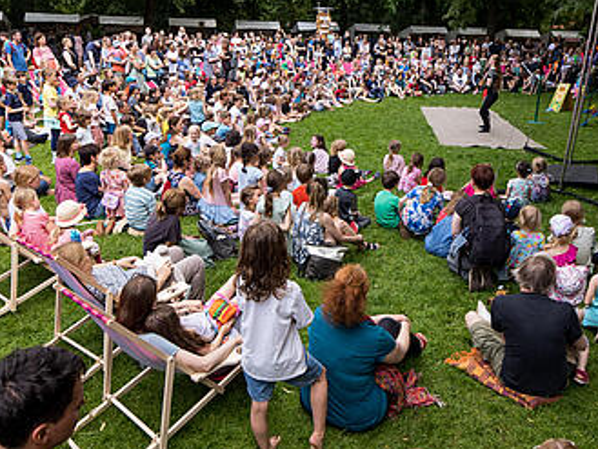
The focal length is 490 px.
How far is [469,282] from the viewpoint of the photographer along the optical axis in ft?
20.0

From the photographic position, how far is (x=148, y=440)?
396 centimetres

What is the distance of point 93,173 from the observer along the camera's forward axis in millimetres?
7460

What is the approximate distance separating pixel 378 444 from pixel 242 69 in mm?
15336

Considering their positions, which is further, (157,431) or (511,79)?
(511,79)

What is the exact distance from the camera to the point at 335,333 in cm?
367

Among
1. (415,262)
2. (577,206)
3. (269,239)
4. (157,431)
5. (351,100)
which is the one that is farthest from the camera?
(351,100)

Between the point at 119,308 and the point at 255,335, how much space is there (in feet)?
3.99

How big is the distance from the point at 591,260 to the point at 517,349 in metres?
2.63

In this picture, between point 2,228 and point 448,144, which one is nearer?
point 2,228

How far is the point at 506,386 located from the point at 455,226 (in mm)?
2444

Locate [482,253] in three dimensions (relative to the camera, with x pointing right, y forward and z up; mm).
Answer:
(2212, 5906, -331)

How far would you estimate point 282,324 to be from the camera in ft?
10.9

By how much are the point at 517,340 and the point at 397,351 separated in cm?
109

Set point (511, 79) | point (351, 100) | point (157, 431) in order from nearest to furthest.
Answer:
1. point (157, 431)
2. point (351, 100)
3. point (511, 79)

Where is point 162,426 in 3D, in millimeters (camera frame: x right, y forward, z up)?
(-999, 3706, -1468)

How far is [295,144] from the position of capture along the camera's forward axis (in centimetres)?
1258

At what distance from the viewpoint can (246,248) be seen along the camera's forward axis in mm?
3172

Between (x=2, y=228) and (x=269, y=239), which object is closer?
(x=269, y=239)

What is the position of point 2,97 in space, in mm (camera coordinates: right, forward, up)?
(-6965, 11396, 3027)

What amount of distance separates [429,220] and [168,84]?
10.2m

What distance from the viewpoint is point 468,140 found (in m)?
12.8

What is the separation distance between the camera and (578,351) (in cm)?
459
